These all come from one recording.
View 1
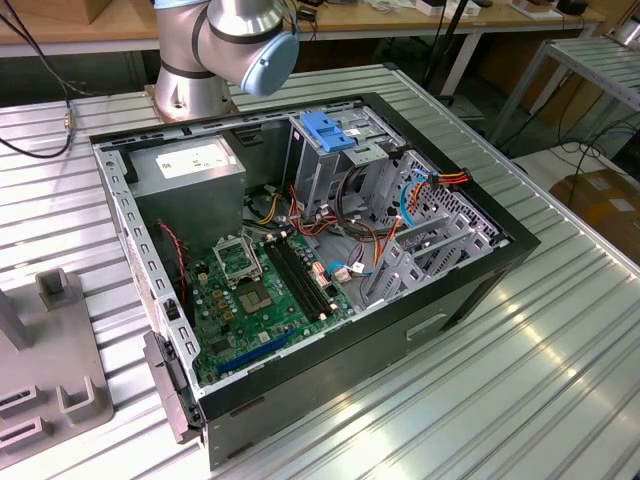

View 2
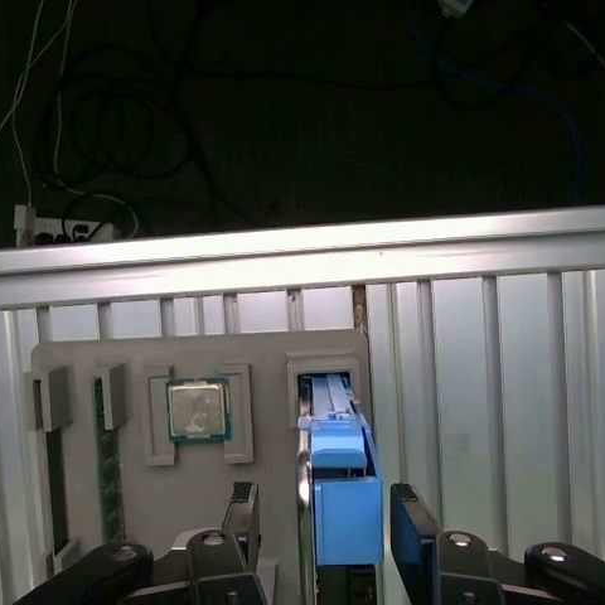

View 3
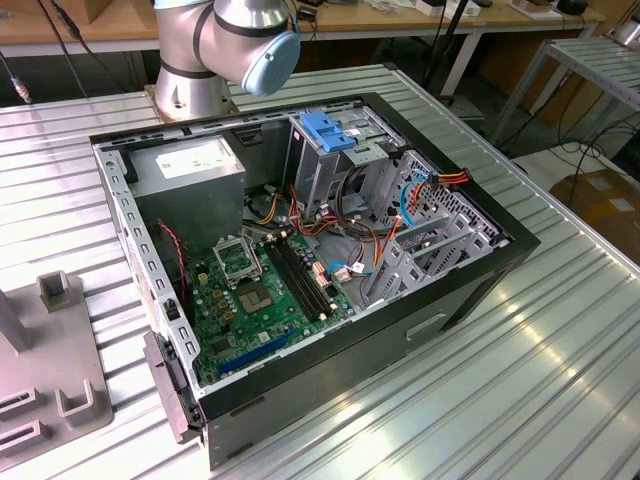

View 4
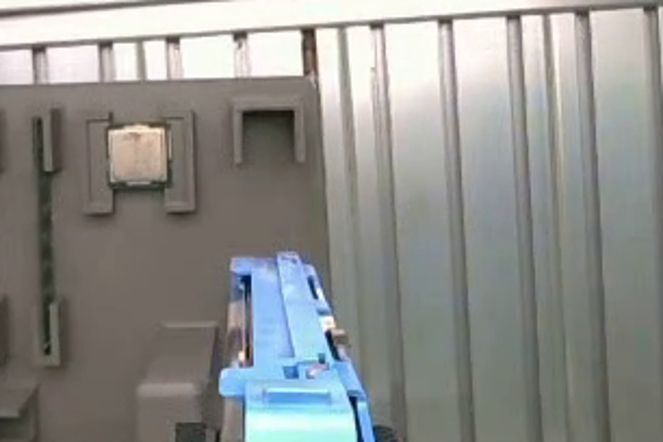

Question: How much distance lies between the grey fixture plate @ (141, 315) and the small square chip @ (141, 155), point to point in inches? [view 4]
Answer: Approximately 4 inches.

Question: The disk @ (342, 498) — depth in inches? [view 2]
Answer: Roughly 6 inches from the viewpoint.

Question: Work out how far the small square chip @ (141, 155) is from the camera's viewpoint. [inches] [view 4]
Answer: Looks like 19 inches.

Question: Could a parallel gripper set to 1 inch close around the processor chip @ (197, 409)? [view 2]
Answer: Nope.

